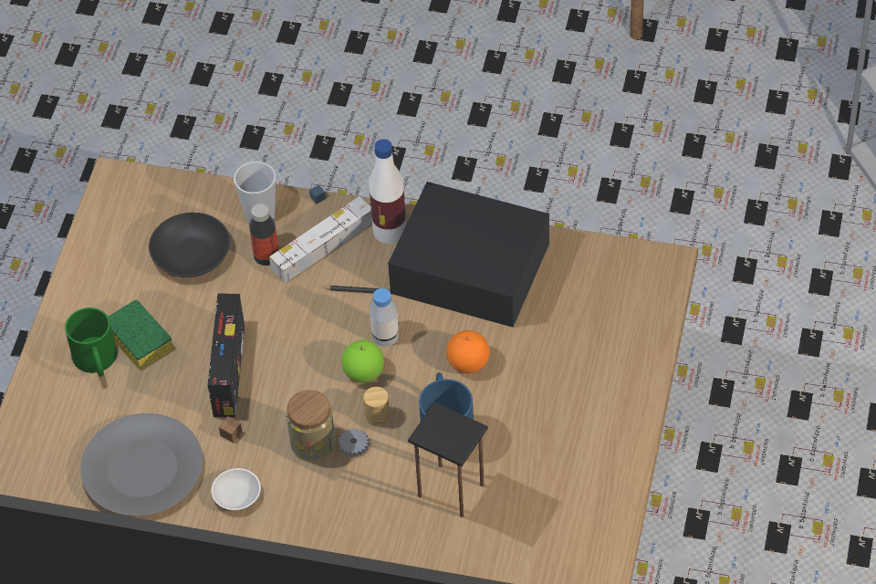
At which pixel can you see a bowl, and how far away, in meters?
[235, 489], 4.254 meters

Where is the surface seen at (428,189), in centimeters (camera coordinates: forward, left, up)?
(451.7, 1.7, 17.9)

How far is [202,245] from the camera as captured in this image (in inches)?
179.82

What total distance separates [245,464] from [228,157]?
1.414 metres

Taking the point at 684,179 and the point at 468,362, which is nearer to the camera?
the point at 468,362

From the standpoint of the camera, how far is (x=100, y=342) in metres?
4.356

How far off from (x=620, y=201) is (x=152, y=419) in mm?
1477

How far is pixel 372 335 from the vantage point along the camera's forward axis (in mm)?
4421

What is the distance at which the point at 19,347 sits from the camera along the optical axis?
528.4 centimetres

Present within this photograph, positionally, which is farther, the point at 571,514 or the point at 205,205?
the point at 205,205

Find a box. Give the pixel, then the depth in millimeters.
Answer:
(226, 355), 4308 millimeters

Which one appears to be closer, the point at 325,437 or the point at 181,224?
the point at 325,437

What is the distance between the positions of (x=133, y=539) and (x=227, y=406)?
17.92 inches

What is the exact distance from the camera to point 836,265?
5338 mm

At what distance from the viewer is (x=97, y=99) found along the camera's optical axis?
5.687 meters

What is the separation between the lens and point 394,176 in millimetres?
4439

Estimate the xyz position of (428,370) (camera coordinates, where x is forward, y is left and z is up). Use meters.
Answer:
(4.392, 0.016, -0.132)

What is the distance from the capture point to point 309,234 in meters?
4.529

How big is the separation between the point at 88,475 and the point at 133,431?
0.112 meters
